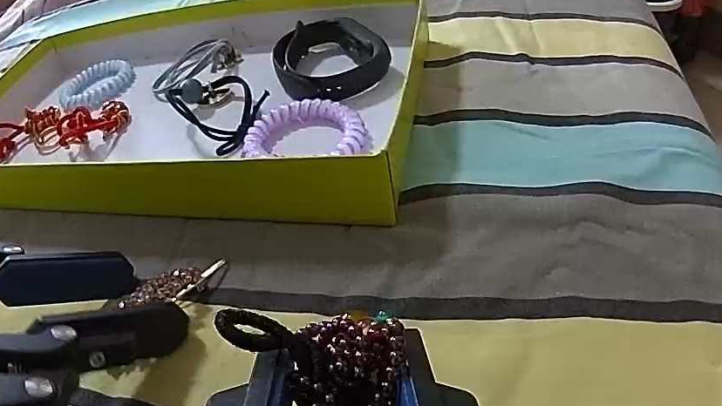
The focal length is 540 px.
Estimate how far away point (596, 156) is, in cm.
20.0
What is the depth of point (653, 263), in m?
0.16
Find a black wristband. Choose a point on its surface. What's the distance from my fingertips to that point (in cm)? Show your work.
Where the fingertips would meet: at (340, 360), depth ≈ 12.9 cm
Black wristband: at (371, 54), depth ≈ 26.3 cm
Ahead = object depth - fingertip depth = 26.3 - 12.9 = 13.4 cm
Right of the fingertips ≈ 1.7 cm
Down from the fingertips ≈ -11.7 cm
Straight-line distance = √(ahead² + right² + down²) = √(13.4² + 1.7² + (-11.7)²) = 17.9 cm
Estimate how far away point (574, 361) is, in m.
0.14
